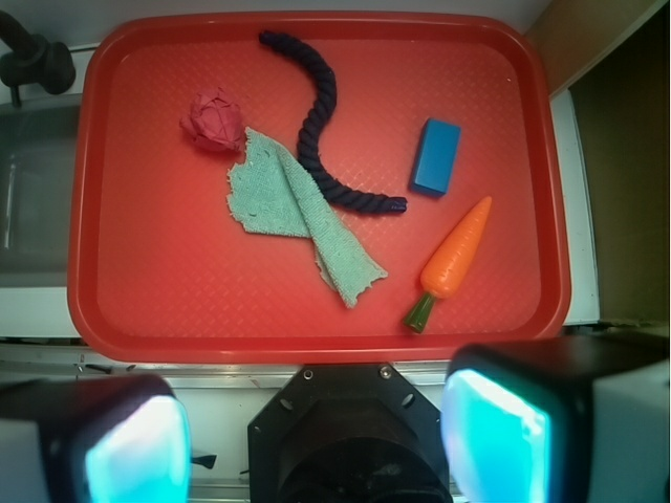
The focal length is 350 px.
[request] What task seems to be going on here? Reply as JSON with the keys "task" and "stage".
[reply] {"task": "picking up objects from a tray", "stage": "gripper open, nothing held yet"}
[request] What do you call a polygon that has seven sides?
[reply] A polygon with seven sides is called a heptagon.
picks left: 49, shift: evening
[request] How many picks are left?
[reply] 49 picks
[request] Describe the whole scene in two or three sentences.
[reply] A red tray with rounded corners holds a crumpled ball of red paper, a dark twisted rope, a blue block, a pale green piece of cloth and an orange carrot. Dark gripper parts with glowing bluish-white pads reach in at the bottom of the view. Part of a grey sink with a dark tap can be seen on the left.
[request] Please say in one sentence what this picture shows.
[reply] It shows a view from above of several small, mixed objects lying on a red tray, with an open gripper at the bottom edge.
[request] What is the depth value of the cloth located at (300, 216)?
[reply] Looks like 0.278 meters.
